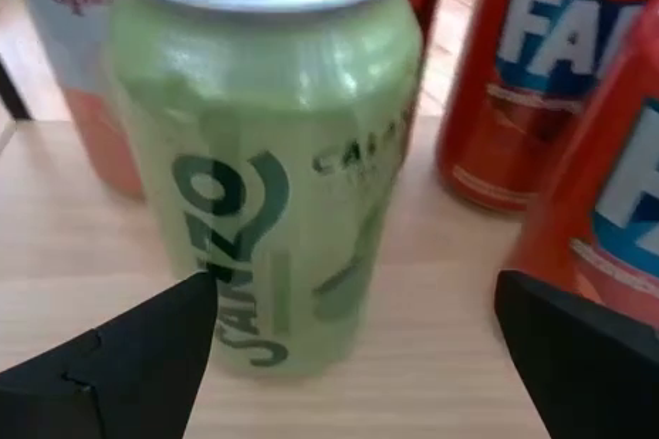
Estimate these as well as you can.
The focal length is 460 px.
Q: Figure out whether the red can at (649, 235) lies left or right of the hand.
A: Right, no doubt.
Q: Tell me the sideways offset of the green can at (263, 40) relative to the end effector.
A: About 1.9 cm left, I think.
